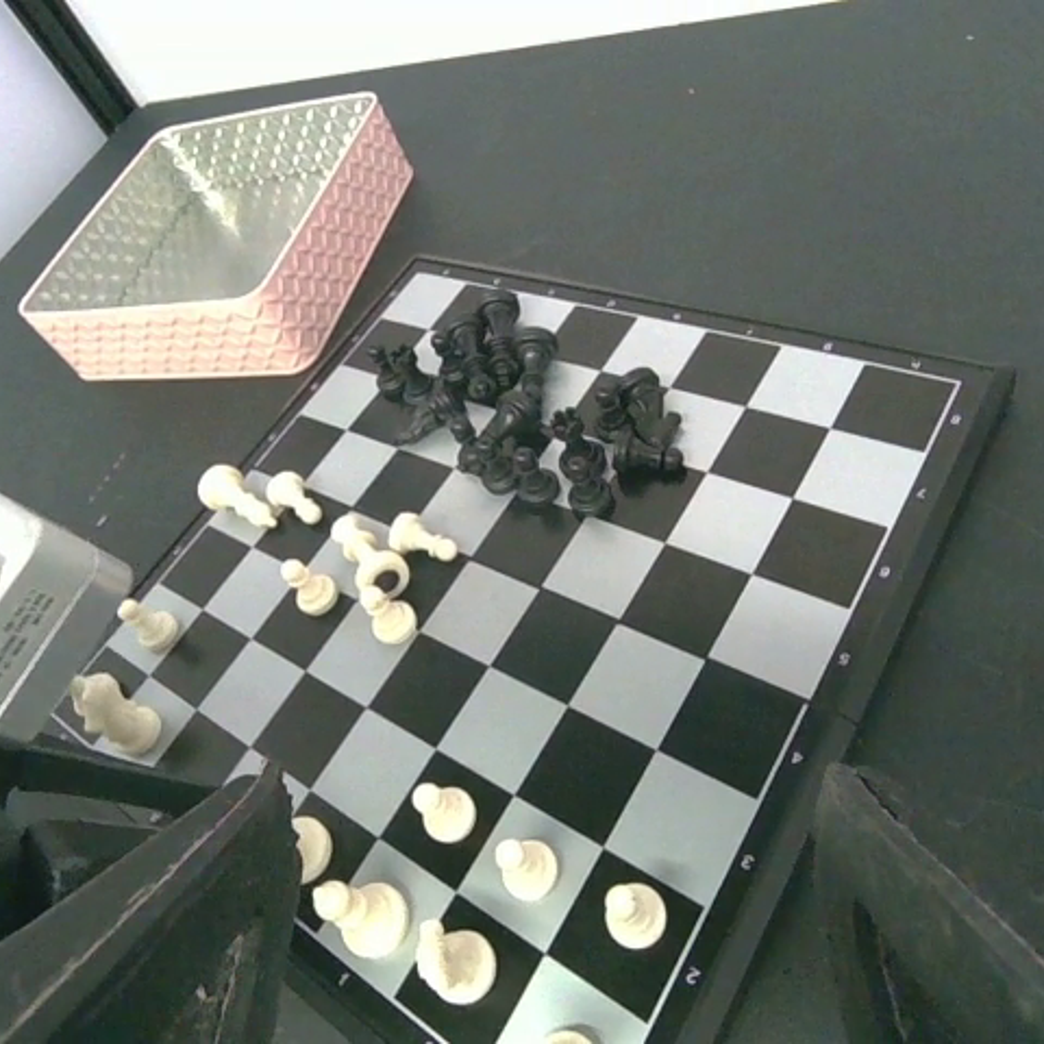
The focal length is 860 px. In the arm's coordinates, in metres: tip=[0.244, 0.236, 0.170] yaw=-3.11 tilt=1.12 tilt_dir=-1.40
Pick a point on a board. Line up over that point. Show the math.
Board: at (757, 631)
Going straight down, the gripper lands at: (725, 1004)
Offset right in the picture ≈ 0.022 m
Offset up in the picture ≈ 0.099 m
Picture right, in the arm's axes = (cos(yaw), sin(yaw)) = (cos(-3.11), sin(-3.11)) = (-1.000, -0.032)
Picture up, in the arm's axes = (-sin(yaw), cos(yaw)) = (0.032, -1.000)
Move = offset right * picture right + offset up * picture up = 0.022 * (-1.000, -0.032) + 0.099 * (0.032, -1.000) = (-0.019, -0.100) m
Target = tip + move = (0.244, 0.236) + (-0.019, -0.100) = (0.225, 0.136) m
Distance to move = sqrt((-0.019)^2 + (-0.100)^2) = 0.102 m
Already lined up (within 0.02 m)? 0.102 >= 0.02, so no
